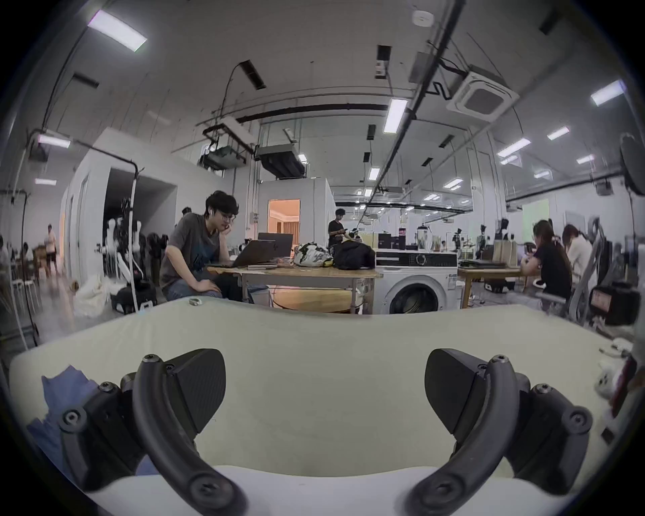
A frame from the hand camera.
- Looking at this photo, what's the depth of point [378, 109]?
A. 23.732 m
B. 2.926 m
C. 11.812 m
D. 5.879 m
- B.
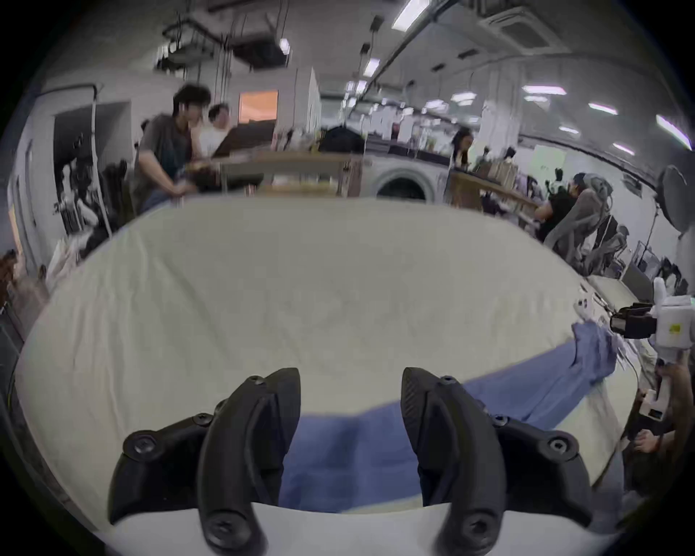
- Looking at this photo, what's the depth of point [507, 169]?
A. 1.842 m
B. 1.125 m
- B.
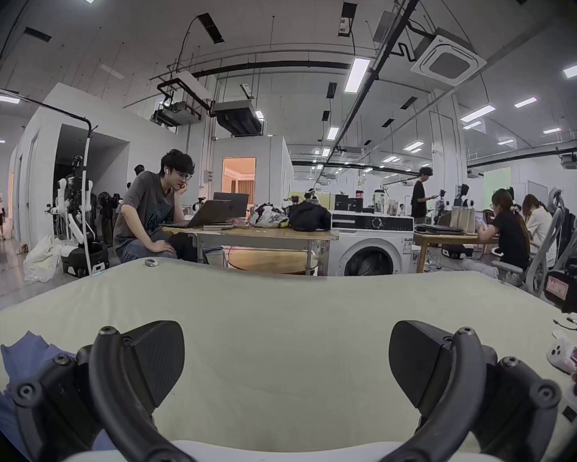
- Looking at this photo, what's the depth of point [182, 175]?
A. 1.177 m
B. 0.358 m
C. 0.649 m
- A.
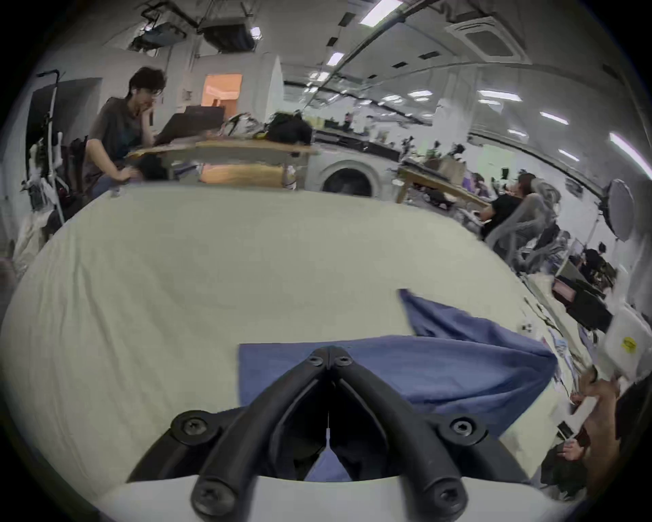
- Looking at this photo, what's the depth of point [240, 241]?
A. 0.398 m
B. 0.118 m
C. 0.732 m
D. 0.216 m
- A.
